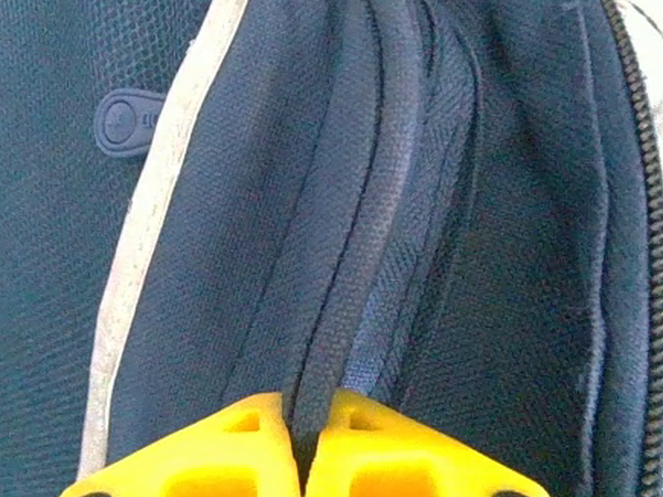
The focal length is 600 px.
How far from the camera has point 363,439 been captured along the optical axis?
0.253ft

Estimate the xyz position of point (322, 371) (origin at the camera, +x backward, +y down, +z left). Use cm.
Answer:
(-7.9, 1.6, 0.1)

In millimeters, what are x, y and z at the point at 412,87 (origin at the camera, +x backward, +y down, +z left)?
(-82, -22, -11)

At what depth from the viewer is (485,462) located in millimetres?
72

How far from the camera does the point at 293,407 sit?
3.16 inches

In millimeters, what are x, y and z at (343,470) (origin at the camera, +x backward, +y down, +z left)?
(-70, 25, -1)

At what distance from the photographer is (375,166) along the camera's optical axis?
8.1 cm

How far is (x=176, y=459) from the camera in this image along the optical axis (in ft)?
0.236

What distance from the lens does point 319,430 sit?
0.079m

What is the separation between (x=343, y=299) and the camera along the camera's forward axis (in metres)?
0.079

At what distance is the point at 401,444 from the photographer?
0.076 m

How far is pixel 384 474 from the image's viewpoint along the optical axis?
7.4 centimetres
